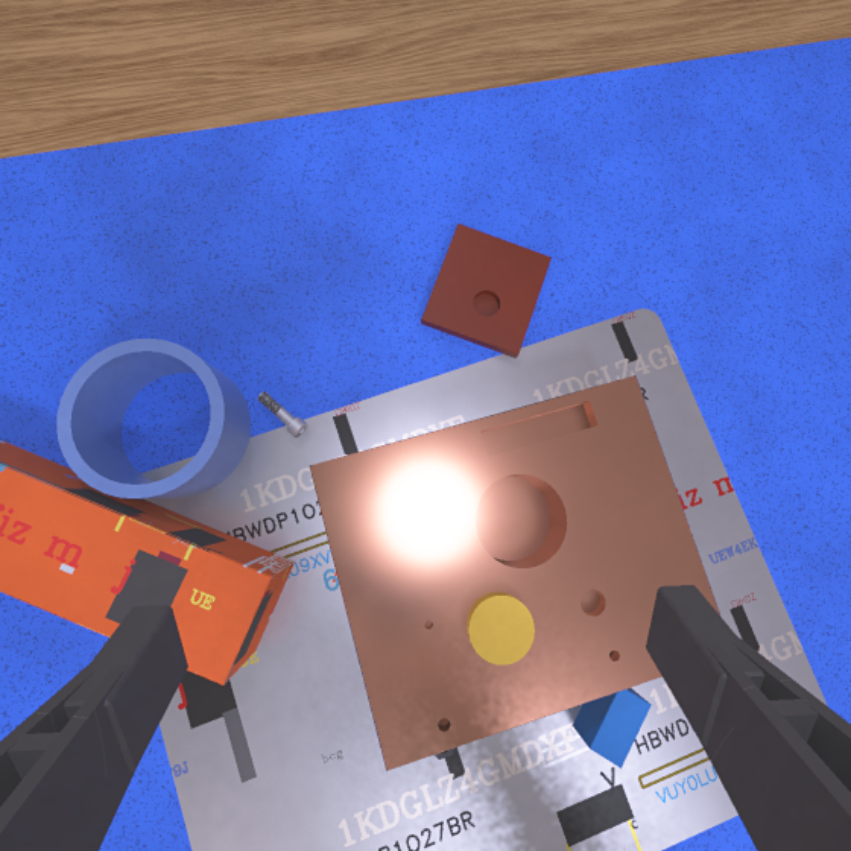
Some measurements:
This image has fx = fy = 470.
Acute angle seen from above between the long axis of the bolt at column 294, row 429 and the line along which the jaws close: 43 degrees
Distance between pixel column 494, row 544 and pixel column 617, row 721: 4.7 inches
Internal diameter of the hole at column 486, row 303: 0.7 inches
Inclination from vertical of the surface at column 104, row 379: 0 degrees
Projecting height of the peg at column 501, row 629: 0.4 inches
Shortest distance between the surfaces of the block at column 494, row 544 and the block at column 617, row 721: 0.2 inches
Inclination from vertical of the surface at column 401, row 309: 90 degrees
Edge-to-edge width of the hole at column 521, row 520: 2.1 inches
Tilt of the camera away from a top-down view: 9 degrees
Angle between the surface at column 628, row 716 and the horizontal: 0 degrees
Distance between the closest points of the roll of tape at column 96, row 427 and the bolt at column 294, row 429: 0.3 inches
